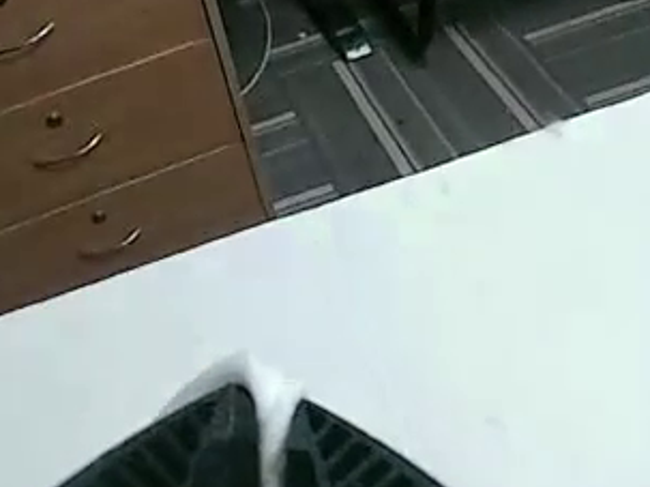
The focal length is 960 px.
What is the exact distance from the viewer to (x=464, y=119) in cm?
171.6

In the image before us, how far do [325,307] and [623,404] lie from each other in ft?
0.535

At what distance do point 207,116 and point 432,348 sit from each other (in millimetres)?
962

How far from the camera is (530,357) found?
1.569 feet

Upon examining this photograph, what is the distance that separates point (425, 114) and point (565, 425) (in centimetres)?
134.0

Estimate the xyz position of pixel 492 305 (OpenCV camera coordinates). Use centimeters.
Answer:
(8.7, 3.3, 50.5)

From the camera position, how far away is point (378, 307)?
519 millimetres

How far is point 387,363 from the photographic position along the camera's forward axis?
49.2 centimetres

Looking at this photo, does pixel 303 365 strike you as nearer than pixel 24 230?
Yes

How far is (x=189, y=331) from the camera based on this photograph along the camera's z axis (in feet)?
1.750

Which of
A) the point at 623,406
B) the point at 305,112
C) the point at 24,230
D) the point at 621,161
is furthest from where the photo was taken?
the point at 305,112

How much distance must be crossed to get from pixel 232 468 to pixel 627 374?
14.67 inches

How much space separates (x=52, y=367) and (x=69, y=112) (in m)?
0.852

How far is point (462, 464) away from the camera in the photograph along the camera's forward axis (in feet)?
1.454

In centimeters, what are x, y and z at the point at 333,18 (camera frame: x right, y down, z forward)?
(1.8, -46.5, 201.9)

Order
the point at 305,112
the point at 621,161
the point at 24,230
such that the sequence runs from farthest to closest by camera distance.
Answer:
1. the point at 305,112
2. the point at 24,230
3. the point at 621,161

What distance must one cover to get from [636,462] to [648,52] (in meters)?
1.456

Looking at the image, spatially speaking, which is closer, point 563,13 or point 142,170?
point 142,170

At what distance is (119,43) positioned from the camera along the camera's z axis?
4.226 feet

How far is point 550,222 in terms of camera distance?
21.16 inches

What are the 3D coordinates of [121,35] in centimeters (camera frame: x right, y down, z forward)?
(-26.8, -27.4, 128.3)

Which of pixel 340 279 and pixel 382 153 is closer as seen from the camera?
pixel 340 279

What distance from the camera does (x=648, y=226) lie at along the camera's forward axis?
1.715 ft
